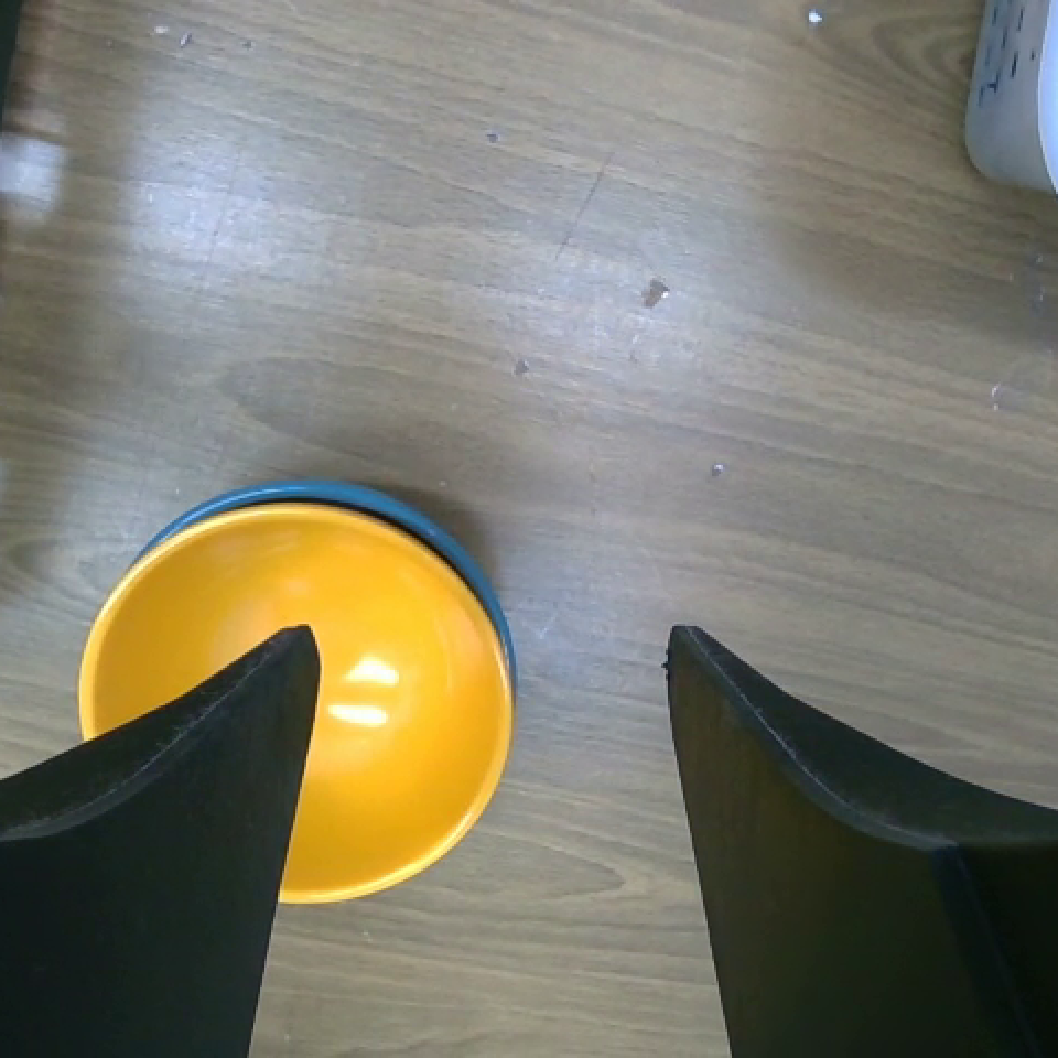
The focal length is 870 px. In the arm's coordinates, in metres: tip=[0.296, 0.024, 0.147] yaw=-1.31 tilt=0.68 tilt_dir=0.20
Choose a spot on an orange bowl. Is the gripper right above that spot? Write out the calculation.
Orange bowl: pixel (408, 750)
Going straight down, the gripper lands at: (483, 516)
Offset right in the picture ≈ -0.024 m
Offset up in the picture ≈ -0.065 m
Picture right, in the arm's axes = (cos(yaw), sin(yaw)) = (cos(-1.31), sin(-1.31)) = (0.258, -0.966)
Picture up, in the arm's axes = (-sin(yaw), cos(yaw)) = (0.966, 0.258)
Move = offset right · picture right + offset up · picture up = -0.024 · (0.258, -0.966) + (-0.065) · (0.966, 0.258) = (-0.069, 0.006) m
New position = tip + move = (0.296, 0.024) + (-0.069, 0.006) = (0.227, 0.030) m
Length of the move = √((-0.069)² + 0.006²) = 0.069 m
Lined up (within 0.02 m)? 0.069 ≥ 0.02, so no
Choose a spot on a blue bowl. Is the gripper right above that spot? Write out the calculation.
Blue bowl: pixel (338, 494)
Going straight down, the gripper lands at: (483, 516)
Offset right in the picture ≈ -0.039 m
Offset up in the picture ≈ 0.014 m
Picture right, in the arm's axes = (cos(yaw), sin(yaw)) = (cos(-1.31), sin(-1.31)) = (0.258, -0.966)
Picture up, in the arm's axes = (-sin(yaw), cos(yaw)) = (0.966, 0.258)
Move = offset right · picture right + offset up · picture up = -0.039 · (0.258, -0.966) + 0.014 · (0.966, 0.258) = (0.003, 0.041) m
New position = tip + move = (0.296, 0.024) + (0.003, 0.041) = (0.299, 0.065) m
Length of the move = √(0.003² + 0.041²) = 0.041 m
Lined up (within 0.02 m)? 0.041 ≥ 0.02, so no
